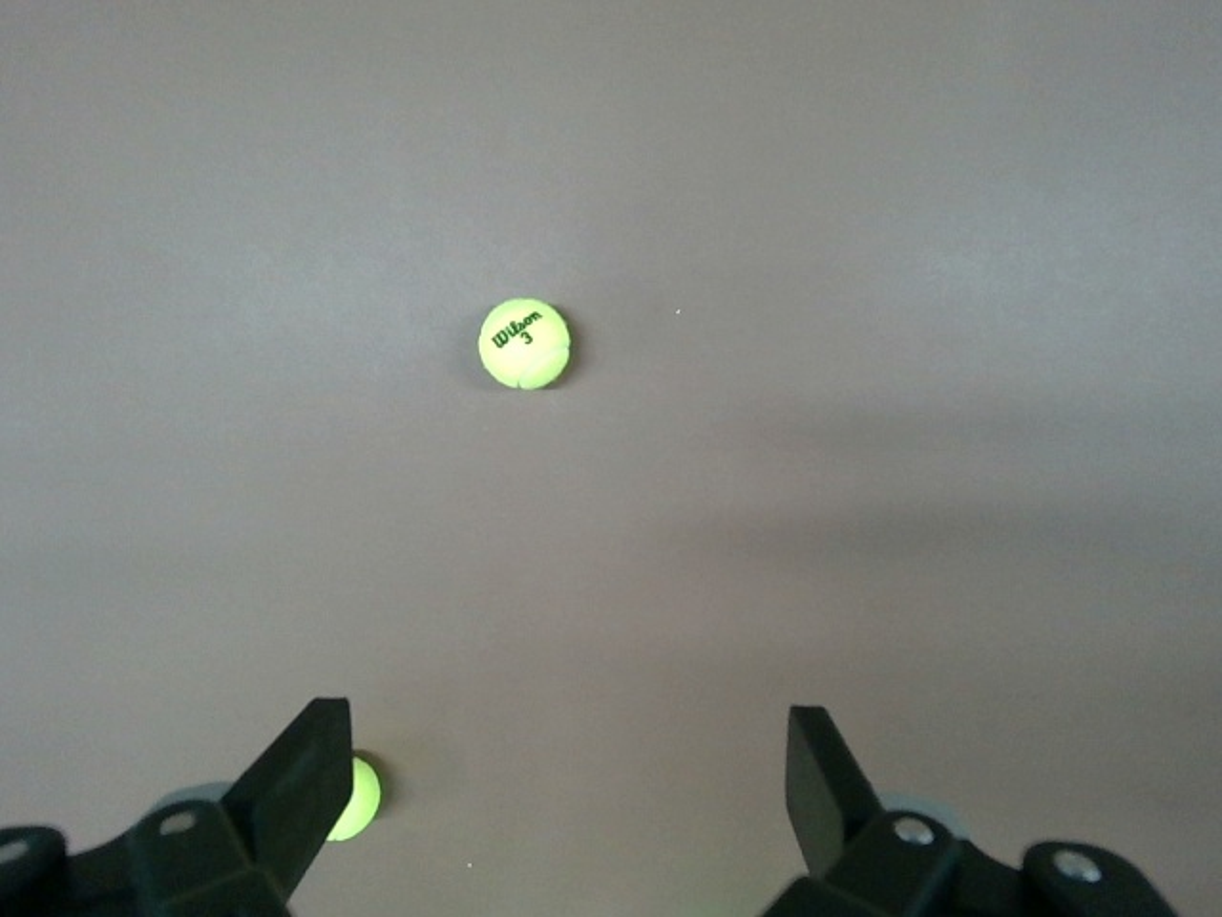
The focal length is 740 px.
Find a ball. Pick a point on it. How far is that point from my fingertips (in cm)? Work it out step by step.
Where the fingertips would meet: at (570, 746), depth ≈ 16.4 cm
Ball: at (524, 335), depth ≈ 54.2 cm
Forward = object depth - fingertip depth = 54.2 - 16.4 = 37.8 cm
Right of the fingertips ≈ -5.8 cm
Down from the fingertips ≈ -15.8 cm
Distance = √(forward² + right² + down²) = √(37.8² + (-5.8)² + (-15.8)²) = 41.4 cm
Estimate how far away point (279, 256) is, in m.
0.596
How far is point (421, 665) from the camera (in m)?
0.646
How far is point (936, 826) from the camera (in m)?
0.109
